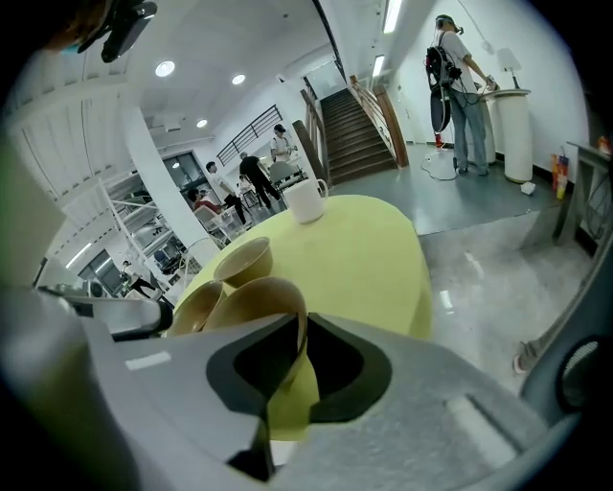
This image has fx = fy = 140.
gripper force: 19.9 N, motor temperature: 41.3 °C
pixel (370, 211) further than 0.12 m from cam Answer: Yes.
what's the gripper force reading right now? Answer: the gripper force is 19.9 N.
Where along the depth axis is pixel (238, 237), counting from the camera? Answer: I'd say 0.48 m.
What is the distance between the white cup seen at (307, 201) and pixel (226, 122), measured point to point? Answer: That's roughly 7.23 m.
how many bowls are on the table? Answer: there are three bowls.
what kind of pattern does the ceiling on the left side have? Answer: it has long parallel lines running across it.
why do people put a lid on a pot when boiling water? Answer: the lid keeps heat in so the water boils faster.
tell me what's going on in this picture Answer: a gripper is over a yellow table with some bowls and a white mug, in a big indoor space with a staircase and people working in the background.
